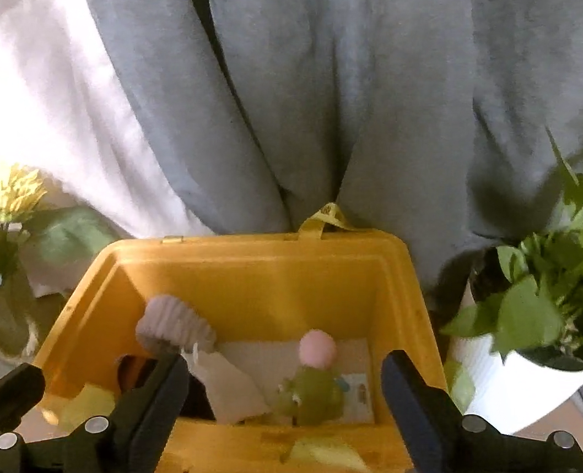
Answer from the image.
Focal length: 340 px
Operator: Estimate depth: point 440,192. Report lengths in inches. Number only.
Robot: 10.1
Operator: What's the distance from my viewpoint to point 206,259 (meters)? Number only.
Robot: 0.309
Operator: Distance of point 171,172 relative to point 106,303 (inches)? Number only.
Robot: 6.8
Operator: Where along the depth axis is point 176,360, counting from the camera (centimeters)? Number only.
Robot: 10.4
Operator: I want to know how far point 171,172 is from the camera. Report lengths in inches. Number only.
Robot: 15.0
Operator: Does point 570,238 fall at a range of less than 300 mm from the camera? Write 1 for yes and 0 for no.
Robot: 1
